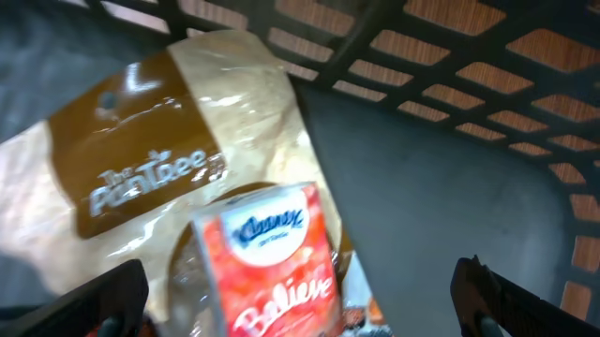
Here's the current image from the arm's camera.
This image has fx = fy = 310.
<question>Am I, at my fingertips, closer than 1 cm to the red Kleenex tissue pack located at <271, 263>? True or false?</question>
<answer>false</answer>
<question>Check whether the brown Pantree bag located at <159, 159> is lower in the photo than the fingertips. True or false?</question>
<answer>False.</answer>
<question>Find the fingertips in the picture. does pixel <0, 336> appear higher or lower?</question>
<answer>Pixel <0, 336> is lower in the picture.</answer>
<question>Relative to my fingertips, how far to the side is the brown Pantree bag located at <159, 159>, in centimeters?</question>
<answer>I'd say 6.2 cm to the left.</answer>
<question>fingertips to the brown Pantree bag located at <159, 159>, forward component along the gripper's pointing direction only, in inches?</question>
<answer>The brown Pantree bag located at <159, 159>: 2.1 in.</answer>
